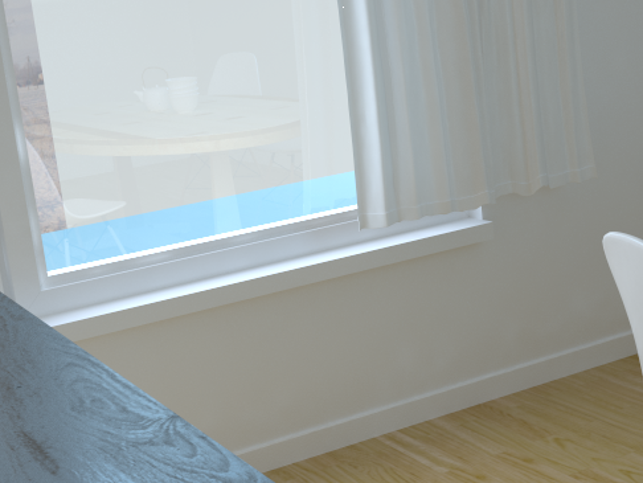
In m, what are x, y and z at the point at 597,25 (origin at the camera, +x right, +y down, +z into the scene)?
(0.81, -0.63, 3.50)

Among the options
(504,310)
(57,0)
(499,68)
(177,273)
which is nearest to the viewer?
(57,0)

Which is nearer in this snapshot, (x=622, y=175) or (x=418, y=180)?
(x=418, y=180)

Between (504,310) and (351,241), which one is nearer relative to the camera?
(351,241)

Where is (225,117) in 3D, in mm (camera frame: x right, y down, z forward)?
(-250, -323, 3043)

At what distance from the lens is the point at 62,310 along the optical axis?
2861 mm

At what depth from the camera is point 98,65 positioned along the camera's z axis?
2855 millimetres

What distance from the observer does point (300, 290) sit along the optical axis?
312 centimetres

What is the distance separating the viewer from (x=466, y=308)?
3.41 metres

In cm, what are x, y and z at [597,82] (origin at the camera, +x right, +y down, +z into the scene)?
(82, -47, 353)

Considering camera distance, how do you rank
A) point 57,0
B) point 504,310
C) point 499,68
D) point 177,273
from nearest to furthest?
1. point 57,0
2. point 177,273
3. point 499,68
4. point 504,310

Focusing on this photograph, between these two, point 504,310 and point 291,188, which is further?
point 504,310

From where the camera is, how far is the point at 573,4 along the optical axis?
3.36 m

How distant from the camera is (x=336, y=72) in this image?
3190mm

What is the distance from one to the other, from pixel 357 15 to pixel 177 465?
7.63 ft

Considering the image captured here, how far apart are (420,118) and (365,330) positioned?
60cm

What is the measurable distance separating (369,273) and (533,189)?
52 centimetres

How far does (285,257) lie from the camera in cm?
315

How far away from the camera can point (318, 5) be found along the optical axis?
3133mm

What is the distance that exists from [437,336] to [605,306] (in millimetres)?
633

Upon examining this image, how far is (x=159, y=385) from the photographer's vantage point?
2955 millimetres

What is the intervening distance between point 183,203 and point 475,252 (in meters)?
0.89

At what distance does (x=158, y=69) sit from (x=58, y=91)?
26 cm
